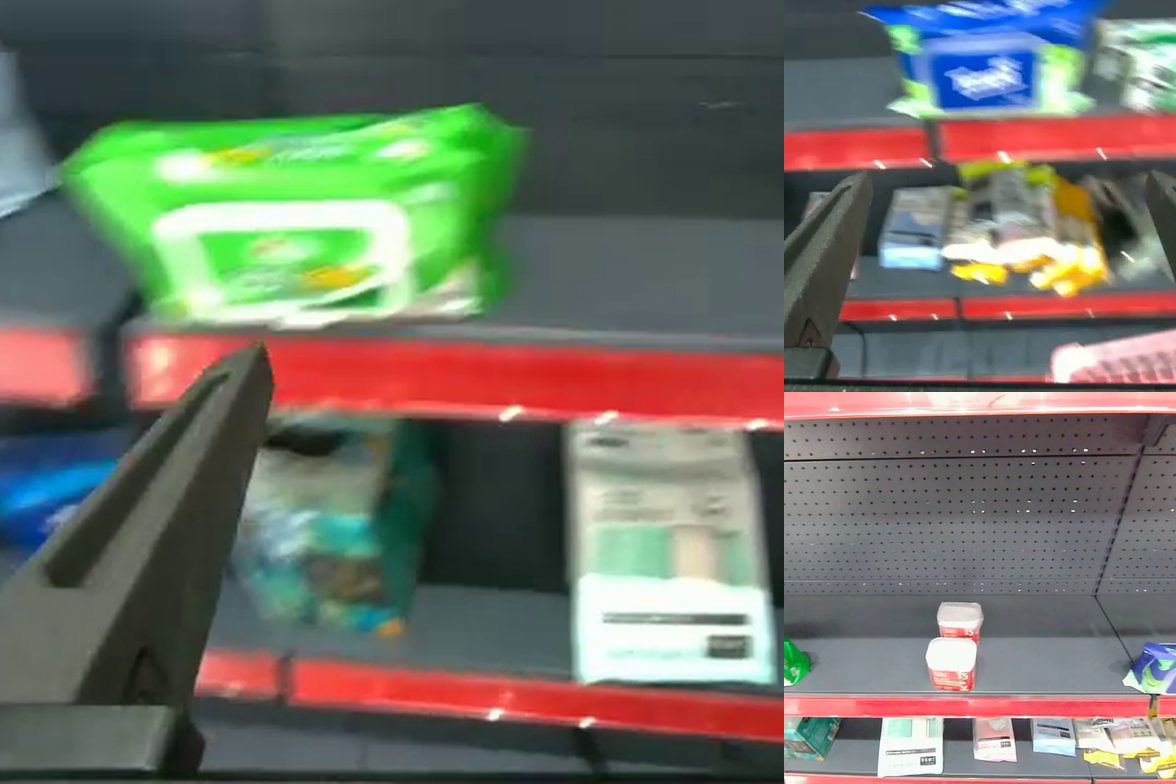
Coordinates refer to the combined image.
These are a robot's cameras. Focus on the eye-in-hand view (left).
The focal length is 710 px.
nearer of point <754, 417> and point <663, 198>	point <754, 417>
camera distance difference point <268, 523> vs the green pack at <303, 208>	10.6 in
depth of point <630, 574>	25.4 in
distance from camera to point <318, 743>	41.0 in
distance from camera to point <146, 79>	27.1 in
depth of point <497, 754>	38.2 in
